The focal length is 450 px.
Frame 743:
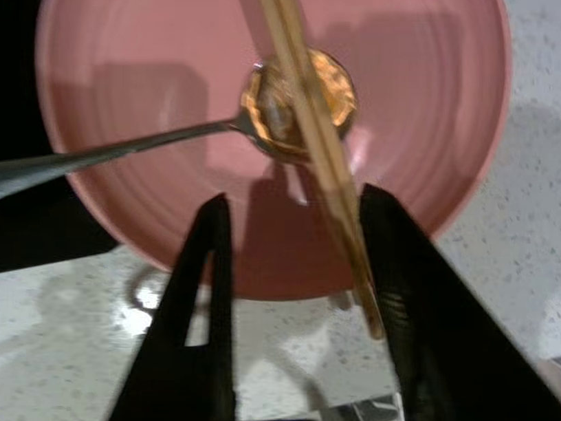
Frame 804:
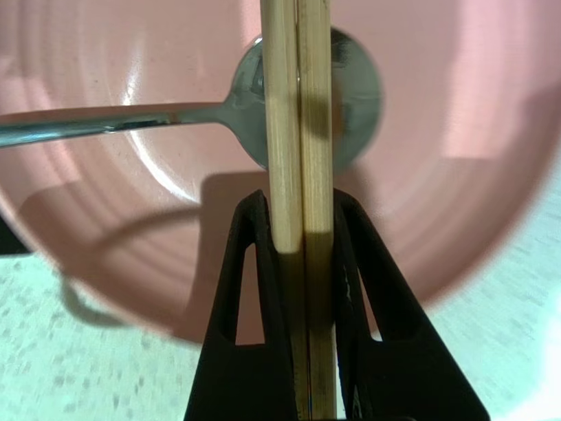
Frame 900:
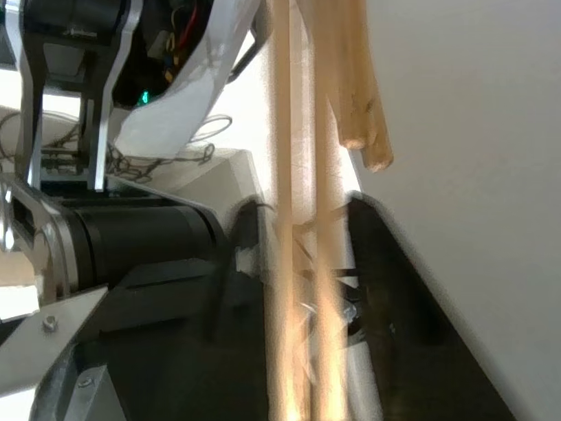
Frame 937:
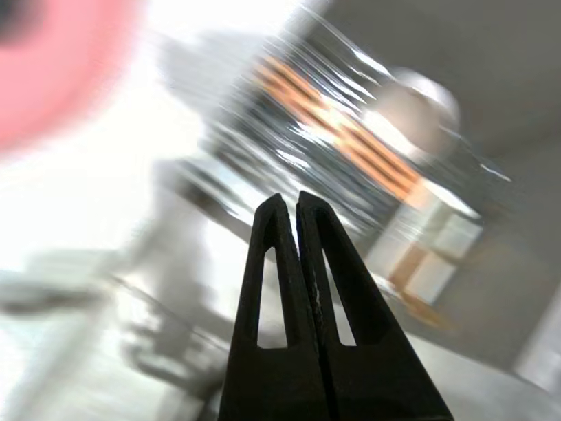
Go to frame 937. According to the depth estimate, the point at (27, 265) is 10.0 inches from the camera.
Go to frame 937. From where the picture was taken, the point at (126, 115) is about 10.6 inches away.
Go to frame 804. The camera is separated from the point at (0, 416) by 6.2 inches.
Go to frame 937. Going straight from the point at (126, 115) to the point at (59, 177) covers 2.2 inches.
